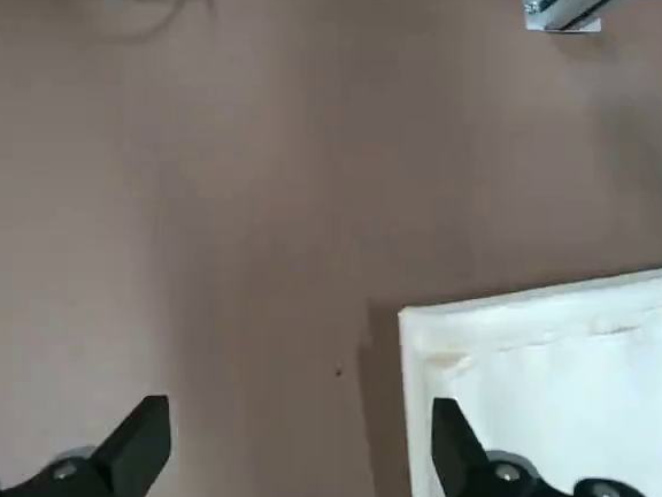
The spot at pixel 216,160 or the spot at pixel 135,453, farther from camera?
the spot at pixel 216,160
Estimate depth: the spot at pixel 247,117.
337 millimetres
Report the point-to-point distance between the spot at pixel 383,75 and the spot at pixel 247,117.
115 millimetres
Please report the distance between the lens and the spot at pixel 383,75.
362 millimetres
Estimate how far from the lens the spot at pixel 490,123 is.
379 millimetres
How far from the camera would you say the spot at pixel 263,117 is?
340 millimetres
